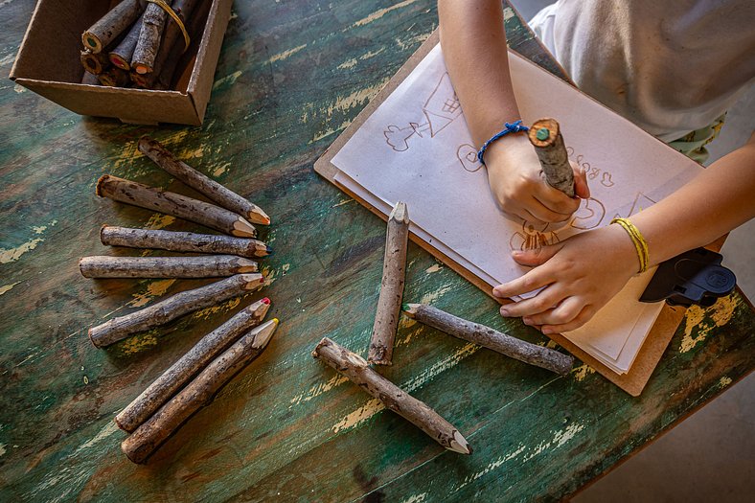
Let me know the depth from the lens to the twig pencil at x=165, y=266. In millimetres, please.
It's 486 mm away.

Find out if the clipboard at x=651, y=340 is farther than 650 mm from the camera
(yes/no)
no

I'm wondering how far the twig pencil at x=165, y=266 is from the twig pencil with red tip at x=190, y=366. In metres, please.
approx 0.085 m

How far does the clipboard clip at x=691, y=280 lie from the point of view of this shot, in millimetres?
Somewhere near 476 mm.

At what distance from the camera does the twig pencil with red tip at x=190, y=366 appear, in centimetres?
46.2 cm.

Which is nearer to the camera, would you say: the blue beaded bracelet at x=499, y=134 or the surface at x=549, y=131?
The surface at x=549, y=131, I think.

